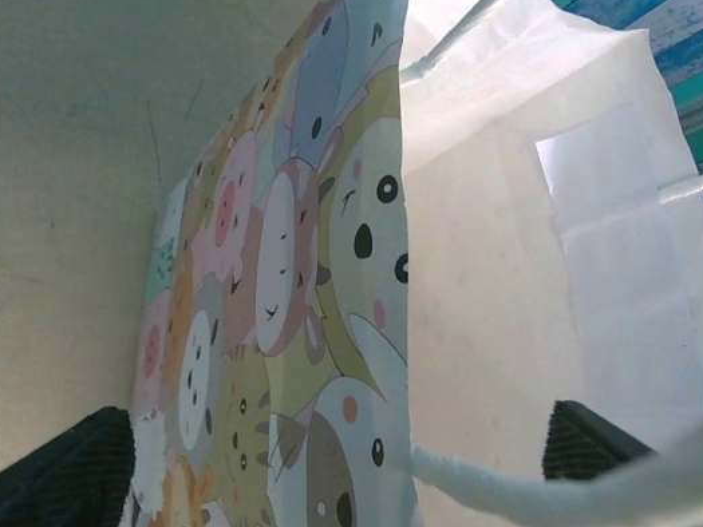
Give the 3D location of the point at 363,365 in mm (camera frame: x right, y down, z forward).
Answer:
(2, 19, 100)

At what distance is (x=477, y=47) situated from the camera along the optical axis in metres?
0.17

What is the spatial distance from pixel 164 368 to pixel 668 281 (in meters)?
0.21

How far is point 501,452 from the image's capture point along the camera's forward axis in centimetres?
23.0

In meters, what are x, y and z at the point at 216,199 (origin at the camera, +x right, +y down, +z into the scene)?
(-0.057, -0.027, 0.216)

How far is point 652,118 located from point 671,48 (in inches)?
23.98

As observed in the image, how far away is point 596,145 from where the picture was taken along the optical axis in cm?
20.8

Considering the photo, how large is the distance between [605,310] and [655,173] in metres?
0.05

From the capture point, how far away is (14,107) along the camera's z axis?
0.31 meters

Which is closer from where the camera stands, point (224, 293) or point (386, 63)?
point (386, 63)

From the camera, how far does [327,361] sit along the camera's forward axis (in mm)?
111

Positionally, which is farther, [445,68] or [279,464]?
[445,68]

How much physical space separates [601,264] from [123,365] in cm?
26.2

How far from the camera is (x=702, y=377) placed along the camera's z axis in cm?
17.3

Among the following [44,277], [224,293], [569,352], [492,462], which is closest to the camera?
[224,293]

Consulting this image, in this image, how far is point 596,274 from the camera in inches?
8.16

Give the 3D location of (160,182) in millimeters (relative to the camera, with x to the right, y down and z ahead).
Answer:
(-130, -55, 350)

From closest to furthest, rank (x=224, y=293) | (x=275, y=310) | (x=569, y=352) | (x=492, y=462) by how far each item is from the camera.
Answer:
1. (x=275, y=310)
2. (x=224, y=293)
3. (x=569, y=352)
4. (x=492, y=462)

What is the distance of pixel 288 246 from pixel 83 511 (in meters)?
0.08

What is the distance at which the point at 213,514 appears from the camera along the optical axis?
0.517 feet

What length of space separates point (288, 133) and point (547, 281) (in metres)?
0.13

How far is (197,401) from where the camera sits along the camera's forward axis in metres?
0.19

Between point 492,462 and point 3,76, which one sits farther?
point 3,76
